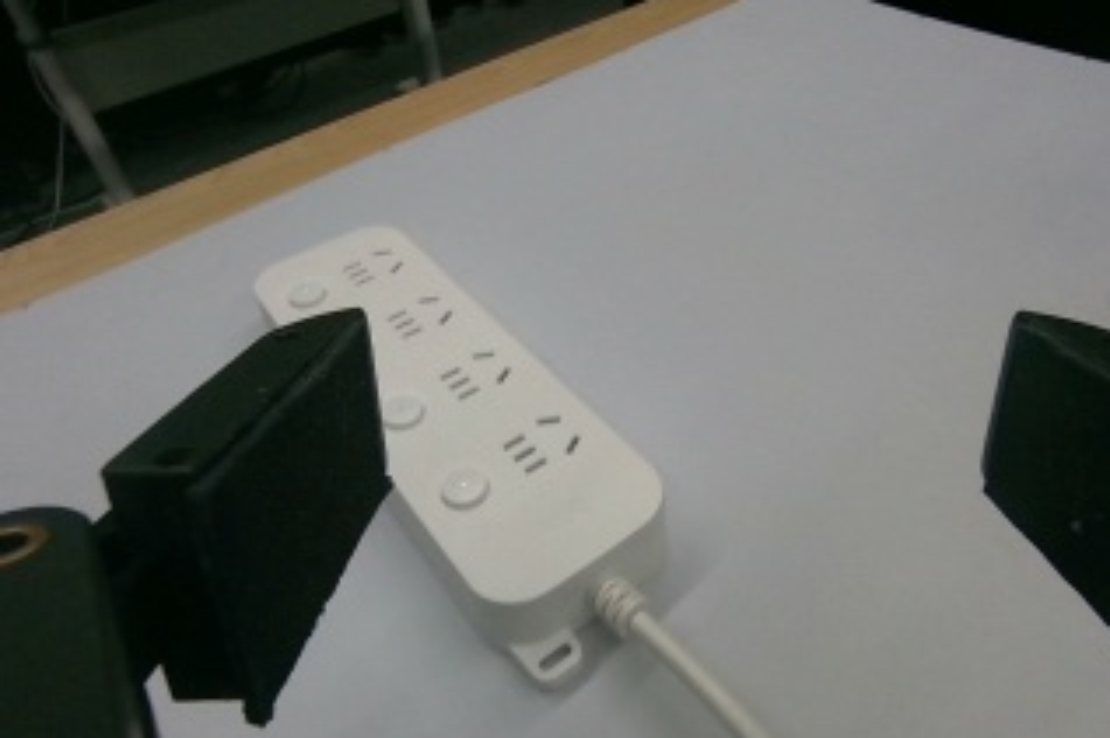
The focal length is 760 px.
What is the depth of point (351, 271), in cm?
31.7
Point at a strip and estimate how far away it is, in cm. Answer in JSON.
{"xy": [456, 428], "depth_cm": 25.4}
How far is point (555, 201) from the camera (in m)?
0.415
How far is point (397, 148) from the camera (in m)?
0.461
